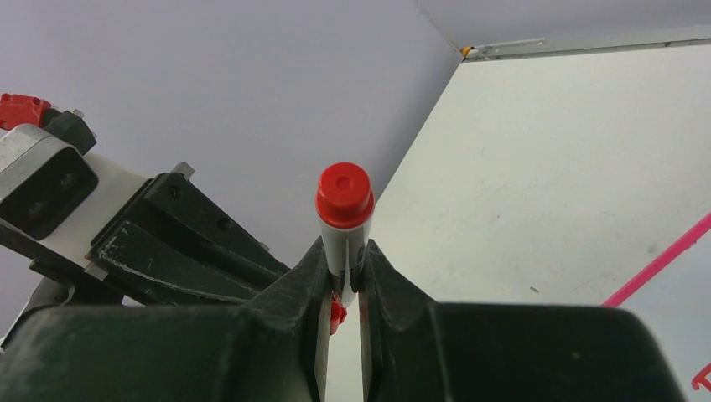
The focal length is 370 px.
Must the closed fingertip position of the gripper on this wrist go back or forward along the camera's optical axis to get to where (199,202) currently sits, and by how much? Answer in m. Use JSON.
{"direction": "forward", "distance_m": 0.059}

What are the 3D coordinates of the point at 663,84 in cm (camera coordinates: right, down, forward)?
(38.3, -14.3, 44.2)

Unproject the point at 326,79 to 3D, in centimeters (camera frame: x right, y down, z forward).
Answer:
(-5.1, -23.7, 70.9)

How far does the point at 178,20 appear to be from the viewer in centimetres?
57.7

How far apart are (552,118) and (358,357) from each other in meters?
0.489

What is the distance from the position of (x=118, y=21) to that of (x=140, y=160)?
0.213m

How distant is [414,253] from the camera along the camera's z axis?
62.9 cm

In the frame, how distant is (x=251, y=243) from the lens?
210 mm

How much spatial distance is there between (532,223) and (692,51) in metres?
0.275

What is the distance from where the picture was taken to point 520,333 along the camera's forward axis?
0.032 meters

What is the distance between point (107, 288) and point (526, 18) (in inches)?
27.84

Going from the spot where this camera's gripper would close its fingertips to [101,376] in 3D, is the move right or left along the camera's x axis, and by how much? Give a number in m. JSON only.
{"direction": "left", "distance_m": 0.018}

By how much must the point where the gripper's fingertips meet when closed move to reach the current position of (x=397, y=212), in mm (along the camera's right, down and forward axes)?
(91, 5, 564)

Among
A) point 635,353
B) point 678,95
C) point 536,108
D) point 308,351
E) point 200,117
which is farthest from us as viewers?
point 200,117

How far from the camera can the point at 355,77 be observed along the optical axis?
2.414 feet

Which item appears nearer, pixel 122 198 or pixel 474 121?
pixel 122 198

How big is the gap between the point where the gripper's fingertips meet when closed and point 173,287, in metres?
0.101

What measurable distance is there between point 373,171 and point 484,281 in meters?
0.383

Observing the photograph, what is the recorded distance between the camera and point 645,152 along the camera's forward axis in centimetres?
42.2

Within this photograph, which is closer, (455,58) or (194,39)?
(194,39)

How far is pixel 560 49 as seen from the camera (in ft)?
1.977

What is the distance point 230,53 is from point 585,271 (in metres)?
0.620

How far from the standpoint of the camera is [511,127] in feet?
1.945

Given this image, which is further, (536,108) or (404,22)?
(404,22)

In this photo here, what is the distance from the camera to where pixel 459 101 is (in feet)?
2.384

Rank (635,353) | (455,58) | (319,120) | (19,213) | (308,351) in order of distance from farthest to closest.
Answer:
(455,58)
(319,120)
(19,213)
(308,351)
(635,353)

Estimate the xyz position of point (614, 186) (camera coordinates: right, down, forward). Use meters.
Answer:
(0.313, -0.017, 0.430)
